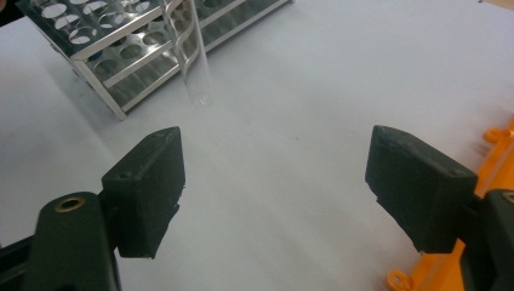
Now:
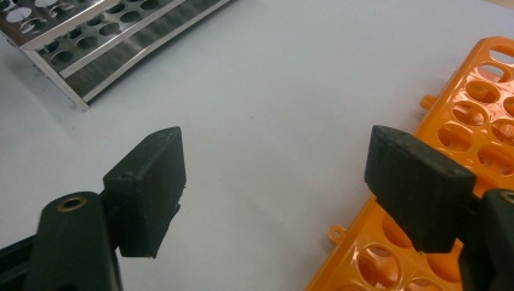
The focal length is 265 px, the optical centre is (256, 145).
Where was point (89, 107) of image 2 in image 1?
[126, 117]
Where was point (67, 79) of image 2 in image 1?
[109, 89]
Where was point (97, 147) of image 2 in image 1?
hidden
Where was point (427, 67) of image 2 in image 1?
[486, 94]
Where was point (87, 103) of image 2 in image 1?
[126, 113]
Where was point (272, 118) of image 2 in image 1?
[318, 141]
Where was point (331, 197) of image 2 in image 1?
[385, 234]
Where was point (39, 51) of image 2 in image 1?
[86, 61]
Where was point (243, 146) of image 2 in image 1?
[287, 170]
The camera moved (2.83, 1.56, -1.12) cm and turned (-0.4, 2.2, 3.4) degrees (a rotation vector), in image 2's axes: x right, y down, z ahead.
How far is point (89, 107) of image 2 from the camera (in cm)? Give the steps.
Same point in image 1: (126, 117)
Lens distortion: small
Corrected for the turn = (126, 117) rotated by (0.4, -2.2, -3.4) degrees = (112, 123)
Disparity in x = 112 - 89 = 23 px
Pixels from centre = 112 - 256 = -144 px
Depth = (focal length × move right - pixels from centre × move ahead) / disparity = (265 × 2.83 - (-144) × (-1.12)) / 23 = (749.95 - 161.28) / 23 = 588.67 / 23 = 25.6 cm
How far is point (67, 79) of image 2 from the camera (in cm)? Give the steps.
Same point in image 1: (109, 89)
Lens distortion: small
Corrected for the turn = (109, 89) rotated by (0.4, -2.2, -3.4) degrees = (92, 95)
Disparity in x = 92 - 67 = 25 px
Pixels from centre = 92 - 256 = -164 px
Depth = (focal length × move right - pixels from centre × move ahead) / disparity = (265 × 2.83 - (-164) × (-1.12)) / 25 = (749.95 - 183.68) / 25 = 566.27 / 25 = 22.7 cm
